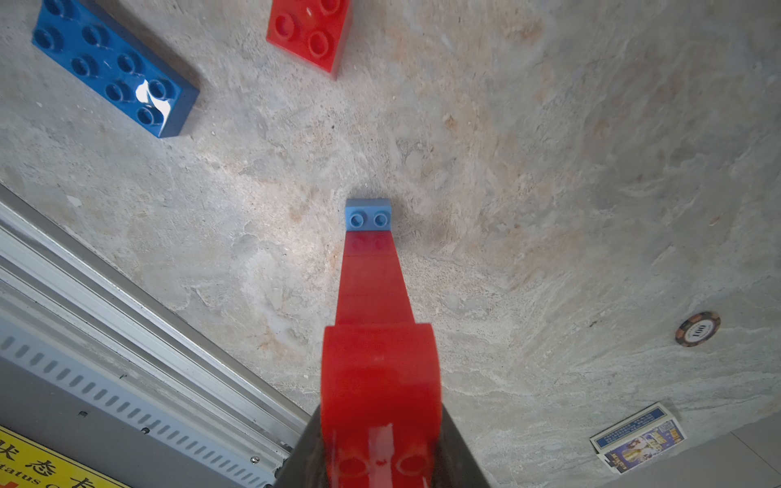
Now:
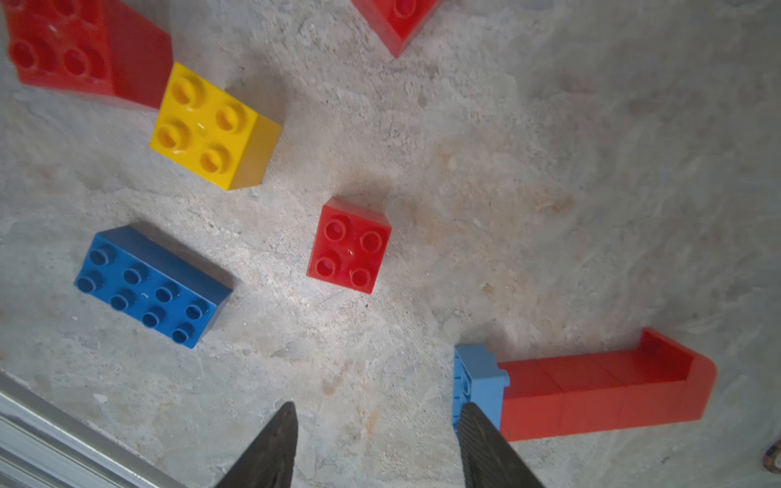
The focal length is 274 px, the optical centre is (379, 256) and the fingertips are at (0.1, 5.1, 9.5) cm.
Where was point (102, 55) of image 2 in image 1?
out of view
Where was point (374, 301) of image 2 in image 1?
[340, 123]
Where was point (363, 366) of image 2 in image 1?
[328, 195]
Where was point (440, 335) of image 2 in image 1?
[402, 170]
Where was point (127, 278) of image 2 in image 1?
[86, 37]
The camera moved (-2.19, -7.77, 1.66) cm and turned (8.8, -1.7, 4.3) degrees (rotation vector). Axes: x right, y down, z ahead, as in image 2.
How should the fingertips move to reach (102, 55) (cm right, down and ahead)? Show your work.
Same point in image 1: out of view, so can't triangulate
Depth by eye: about 9.9 cm
Right of the camera: about -10.0 cm
Down from the camera: about -6.8 cm
From the fingertips = (right, down, depth) - fingertips = (-10.0, -6.8, 9.9) - (0.1, 5.1, 9.5) = (-10.1, -11.9, 0.4) cm
If I closed now, would that point be between the fingertips? no
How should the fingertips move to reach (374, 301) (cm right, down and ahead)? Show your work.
Same point in image 1: (340, 123)
Lens distortion: small, but non-square pixels can throw off triangulation
Depth by eye: about 17.4 cm
Right of the camera: about -0.3 cm
Down from the camera: about 2.7 cm
From the fingertips = (right, down, depth) - fingertips = (-0.3, 2.7, 17.4) - (0.1, 5.1, 9.5) = (-0.4, -2.4, 7.9) cm
If I closed now, would that point be between the fingertips? no
